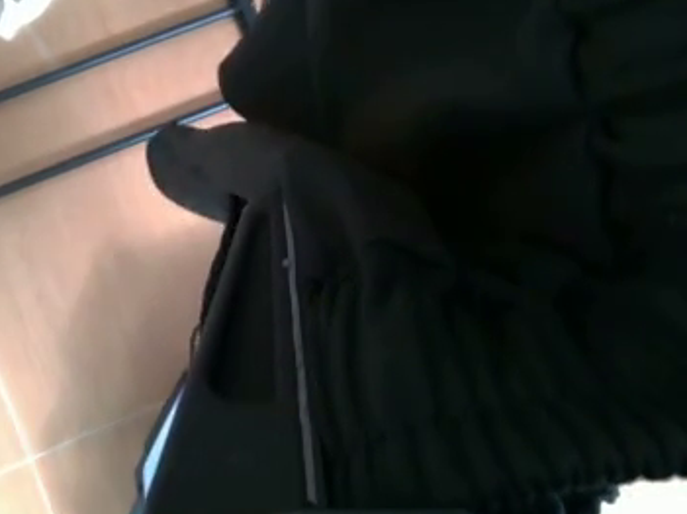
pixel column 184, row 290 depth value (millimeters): 1167
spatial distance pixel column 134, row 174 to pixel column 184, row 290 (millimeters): 235
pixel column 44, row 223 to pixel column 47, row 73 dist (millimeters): 284
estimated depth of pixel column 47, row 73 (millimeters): 1130
